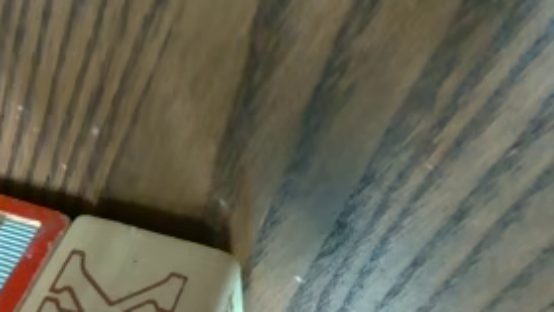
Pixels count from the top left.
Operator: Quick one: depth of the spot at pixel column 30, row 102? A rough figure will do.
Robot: Around 4 inches.
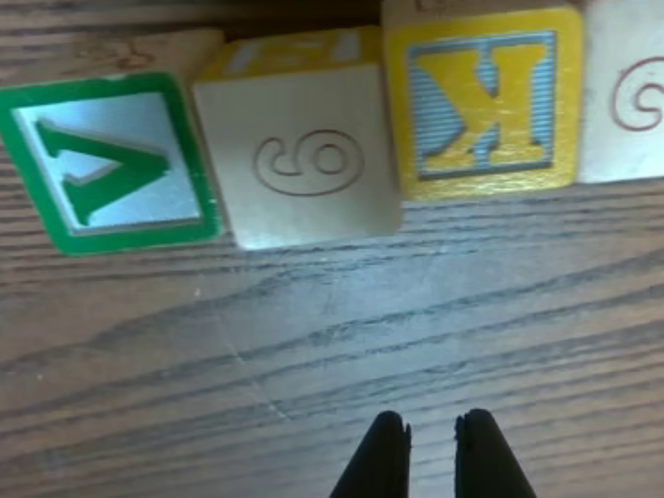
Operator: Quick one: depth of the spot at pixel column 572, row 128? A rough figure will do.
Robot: Around 3 inches.
